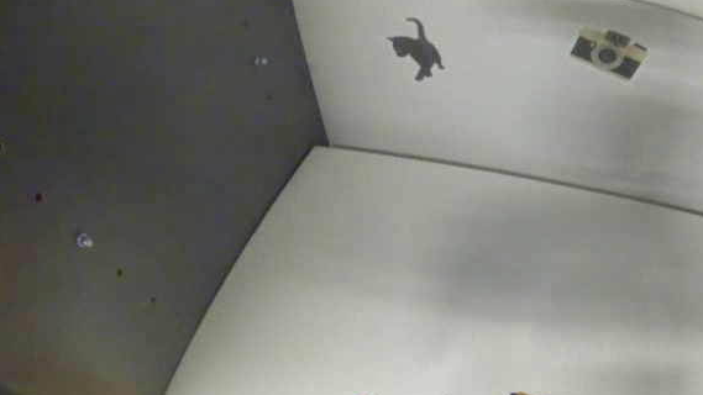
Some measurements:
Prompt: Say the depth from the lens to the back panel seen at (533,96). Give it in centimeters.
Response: 24.5 cm

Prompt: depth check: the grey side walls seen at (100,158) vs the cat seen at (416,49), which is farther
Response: the cat

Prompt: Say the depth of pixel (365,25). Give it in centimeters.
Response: 25.6 cm

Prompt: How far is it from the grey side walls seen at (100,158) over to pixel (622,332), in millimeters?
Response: 277 mm

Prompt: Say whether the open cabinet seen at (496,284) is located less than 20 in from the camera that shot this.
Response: yes

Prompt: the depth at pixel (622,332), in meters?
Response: 0.171 m

